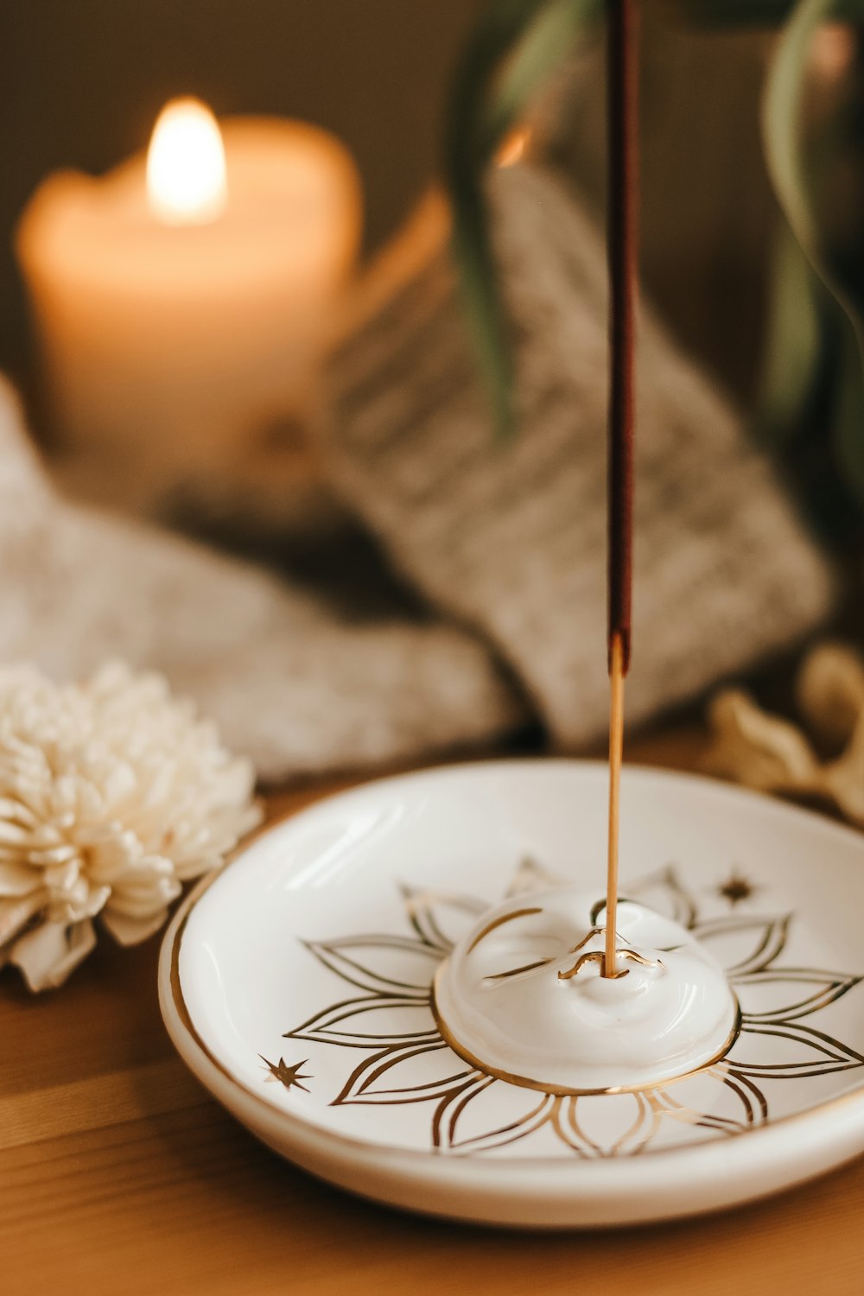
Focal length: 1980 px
1. Camera-to-white pillar candle located at (191, 287) range? I need it in m. Round it.
0.44 meters.
2. How much distance separates the camera from the surface at (244, 971)? I need it in m. Round it.
0.26 meters.
3. Which is the more distant of the surface at (510, 800) and the surface at (231, 372)?
The surface at (231, 372).
